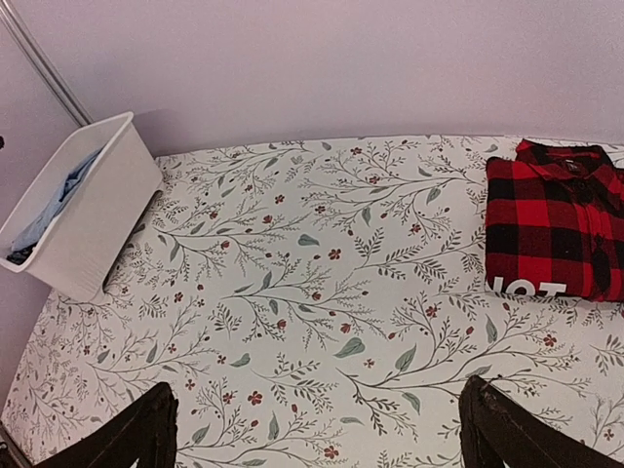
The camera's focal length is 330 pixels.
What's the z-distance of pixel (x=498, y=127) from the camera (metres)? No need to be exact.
~0.46 m
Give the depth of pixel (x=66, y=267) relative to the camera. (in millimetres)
~416 mm
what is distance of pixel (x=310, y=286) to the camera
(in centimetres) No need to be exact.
~40 cm
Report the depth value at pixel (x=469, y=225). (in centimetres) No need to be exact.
~38 cm
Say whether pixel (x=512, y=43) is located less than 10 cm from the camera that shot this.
no
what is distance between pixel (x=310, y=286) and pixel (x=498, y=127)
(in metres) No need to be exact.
~0.39 m
